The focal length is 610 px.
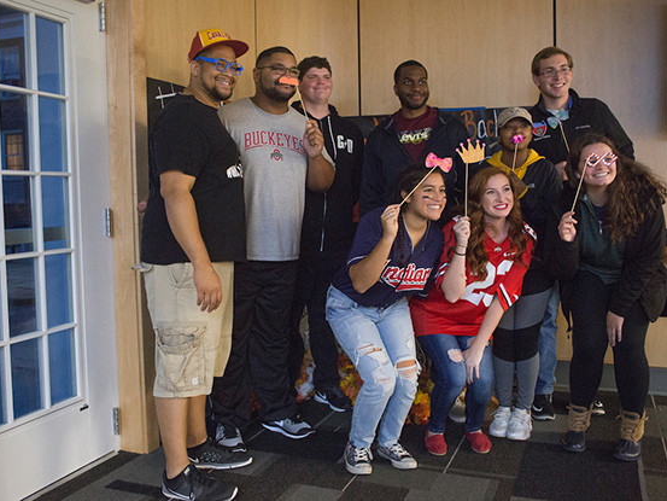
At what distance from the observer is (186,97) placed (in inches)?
84.7

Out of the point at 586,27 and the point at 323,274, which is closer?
the point at 323,274

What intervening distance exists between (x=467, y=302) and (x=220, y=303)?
3.35 ft

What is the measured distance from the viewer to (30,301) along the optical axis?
221 cm

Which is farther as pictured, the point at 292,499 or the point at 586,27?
the point at 586,27

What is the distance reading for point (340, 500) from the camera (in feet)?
7.01

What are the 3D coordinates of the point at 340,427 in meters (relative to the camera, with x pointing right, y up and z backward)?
(0.03, -0.82, -2.83)

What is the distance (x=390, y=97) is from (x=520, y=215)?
5.76 feet

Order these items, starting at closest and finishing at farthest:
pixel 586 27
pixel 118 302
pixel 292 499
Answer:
1. pixel 292 499
2. pixel 118 302
3. pixel 586 27

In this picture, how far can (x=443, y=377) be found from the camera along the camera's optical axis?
8.20 feet

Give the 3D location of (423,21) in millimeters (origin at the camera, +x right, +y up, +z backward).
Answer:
(577, 1462, -3908)

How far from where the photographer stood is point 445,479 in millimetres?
2294

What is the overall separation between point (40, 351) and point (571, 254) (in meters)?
2.08

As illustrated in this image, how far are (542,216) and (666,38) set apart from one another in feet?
5.17

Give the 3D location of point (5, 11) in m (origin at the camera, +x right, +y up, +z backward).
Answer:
(-1.11, 0.81, -2.06)

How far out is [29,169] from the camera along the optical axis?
218cm

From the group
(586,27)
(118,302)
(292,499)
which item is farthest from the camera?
(586,27)

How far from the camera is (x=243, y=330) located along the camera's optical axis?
253 cm

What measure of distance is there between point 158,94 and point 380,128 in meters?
1.06

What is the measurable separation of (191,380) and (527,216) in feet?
5.25

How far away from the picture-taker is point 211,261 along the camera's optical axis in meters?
2.16

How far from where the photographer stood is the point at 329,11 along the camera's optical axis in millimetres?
4047
